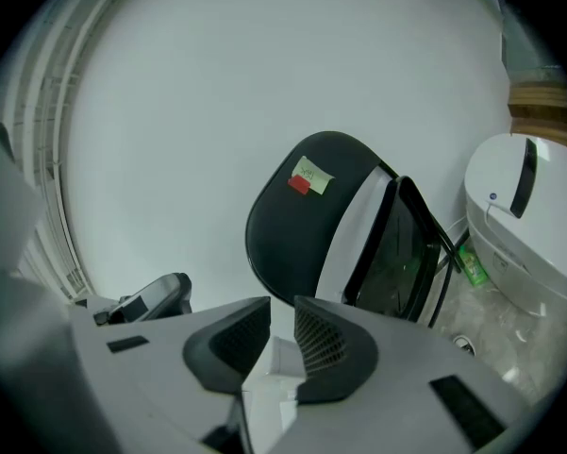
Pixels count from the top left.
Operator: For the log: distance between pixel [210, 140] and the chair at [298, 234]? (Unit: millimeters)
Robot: Somewhere around 398 mm.
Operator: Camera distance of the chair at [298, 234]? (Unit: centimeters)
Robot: Approximately 28.9 cm.
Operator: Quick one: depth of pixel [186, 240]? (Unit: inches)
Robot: Around 16.5 in.
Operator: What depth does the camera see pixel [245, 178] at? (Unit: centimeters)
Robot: Looks like 41.7 cm.
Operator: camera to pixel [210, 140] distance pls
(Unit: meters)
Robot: Roughly 0.377 m.
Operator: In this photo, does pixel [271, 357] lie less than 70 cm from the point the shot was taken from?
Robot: Yes
